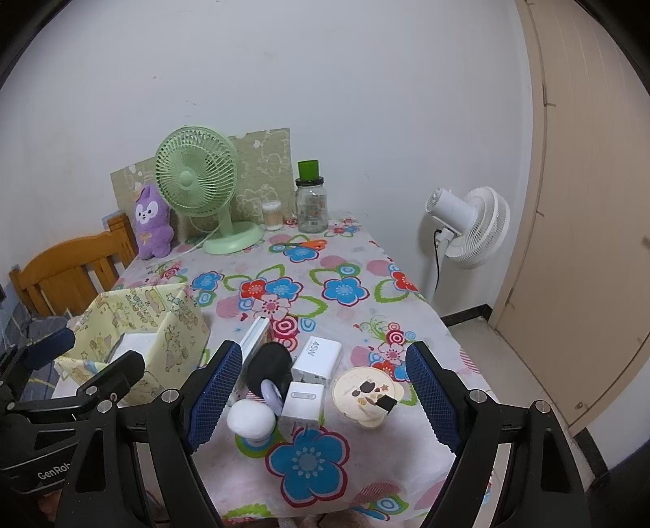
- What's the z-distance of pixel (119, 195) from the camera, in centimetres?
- 57.9 cm.
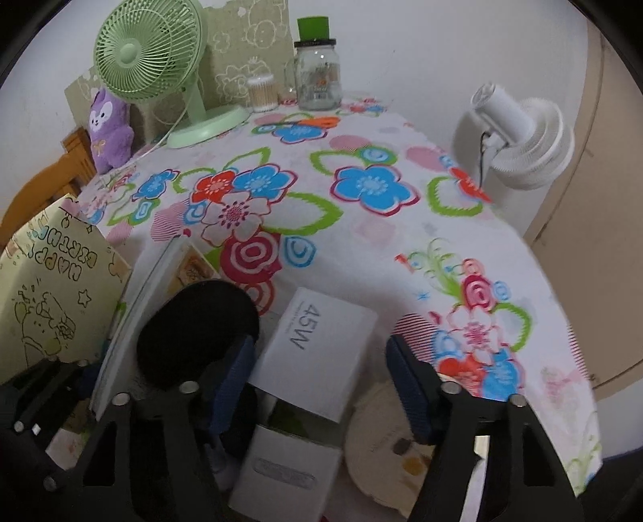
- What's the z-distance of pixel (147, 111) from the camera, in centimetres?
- 38.3 cm.
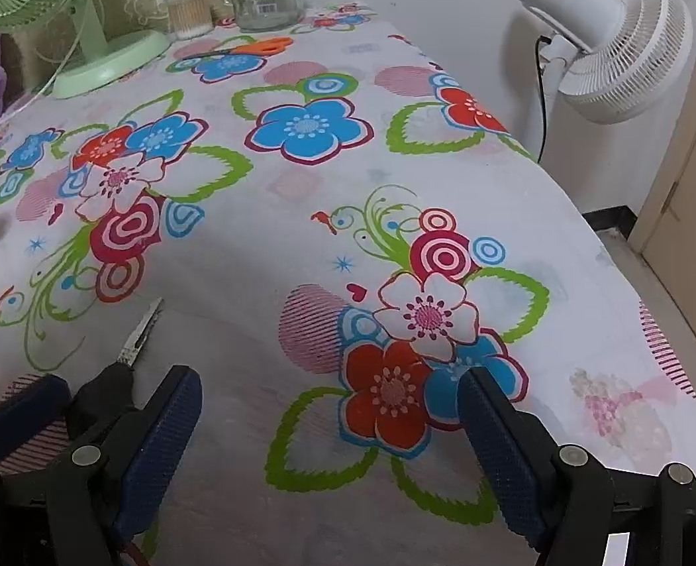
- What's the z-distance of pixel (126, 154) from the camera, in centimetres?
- 25.4 cm.
